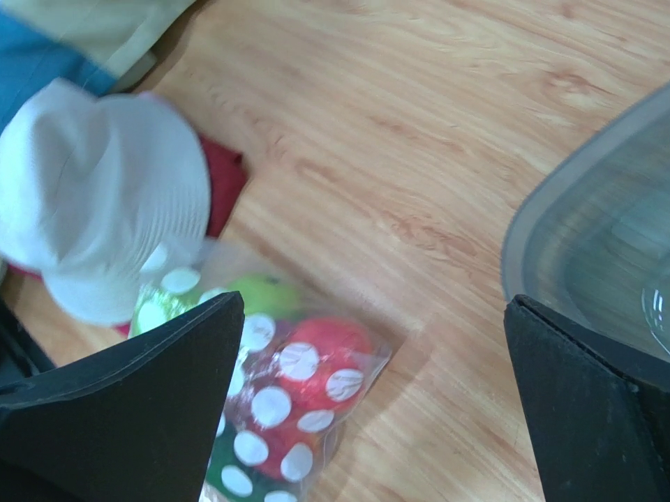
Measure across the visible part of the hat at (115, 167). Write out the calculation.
Real span ≈ 23.0 cm
Edge pixels: (27, 269), (169, 107)
Span in pixels = √((169 - 27)² + (269 - 107)²) = 215 px
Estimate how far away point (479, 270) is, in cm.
39.8
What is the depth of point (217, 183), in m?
0.484
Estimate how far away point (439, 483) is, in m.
0.376
